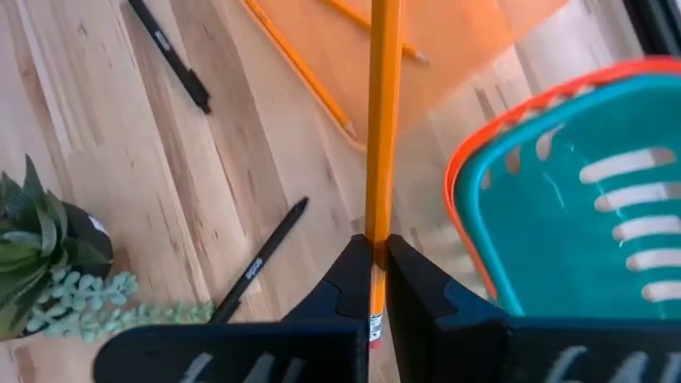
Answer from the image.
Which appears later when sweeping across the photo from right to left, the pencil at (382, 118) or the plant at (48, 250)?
the plant
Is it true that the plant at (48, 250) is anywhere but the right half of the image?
yes
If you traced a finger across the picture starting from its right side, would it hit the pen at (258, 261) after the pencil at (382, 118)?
yes
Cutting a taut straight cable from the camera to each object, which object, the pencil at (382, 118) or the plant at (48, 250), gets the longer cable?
the plant
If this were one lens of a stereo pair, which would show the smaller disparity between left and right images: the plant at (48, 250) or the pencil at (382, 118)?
the plant
